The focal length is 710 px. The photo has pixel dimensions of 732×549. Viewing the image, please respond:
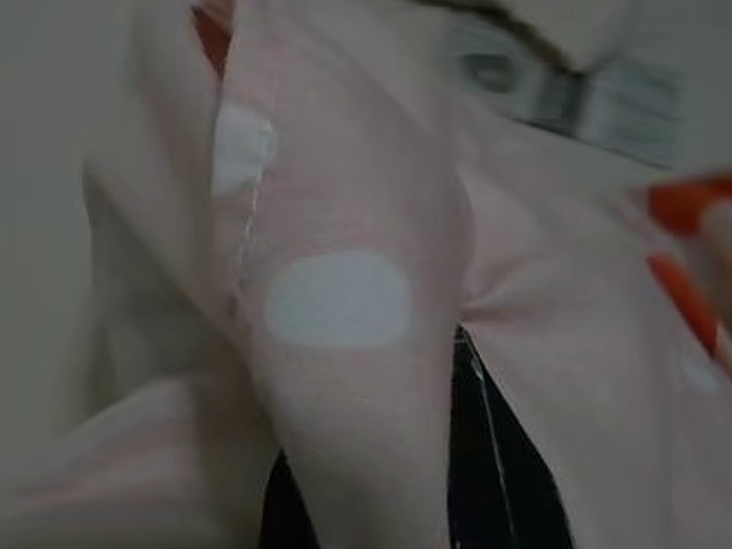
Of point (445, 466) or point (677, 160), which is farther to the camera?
point (677, 160)

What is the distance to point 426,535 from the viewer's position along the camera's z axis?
63 millimetres

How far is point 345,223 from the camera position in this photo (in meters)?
0.073

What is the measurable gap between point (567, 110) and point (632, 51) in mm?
114

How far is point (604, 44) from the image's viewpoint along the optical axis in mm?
585

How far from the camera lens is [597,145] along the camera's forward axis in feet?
1.785

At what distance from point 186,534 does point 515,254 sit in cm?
7.6

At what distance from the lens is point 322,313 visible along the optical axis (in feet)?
0.220

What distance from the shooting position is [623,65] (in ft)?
1.996

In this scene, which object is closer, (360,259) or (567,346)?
(360,259)

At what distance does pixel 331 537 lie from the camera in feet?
0.209

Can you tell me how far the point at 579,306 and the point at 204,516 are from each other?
7.7 centimetres

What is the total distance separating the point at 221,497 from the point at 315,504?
0.033 metres

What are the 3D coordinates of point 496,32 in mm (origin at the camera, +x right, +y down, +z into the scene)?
(114, -212, 615)

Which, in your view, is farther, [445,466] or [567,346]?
[567,346]

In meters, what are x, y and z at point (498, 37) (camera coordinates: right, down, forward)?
(0.114, -0.206, 0.610)

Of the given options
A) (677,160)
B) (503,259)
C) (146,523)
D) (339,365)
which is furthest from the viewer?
(677,160)

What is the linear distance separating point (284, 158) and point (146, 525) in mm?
53

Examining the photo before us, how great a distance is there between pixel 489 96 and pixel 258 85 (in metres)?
0.496

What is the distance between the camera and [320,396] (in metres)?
0.064

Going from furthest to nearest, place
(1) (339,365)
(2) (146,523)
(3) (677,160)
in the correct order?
(3) (677,160) > (2) (146,523) > (1) (339,365)

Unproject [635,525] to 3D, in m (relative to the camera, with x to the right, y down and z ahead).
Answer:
(0.038, 0.035, 0.101)

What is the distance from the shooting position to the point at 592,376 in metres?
0.121
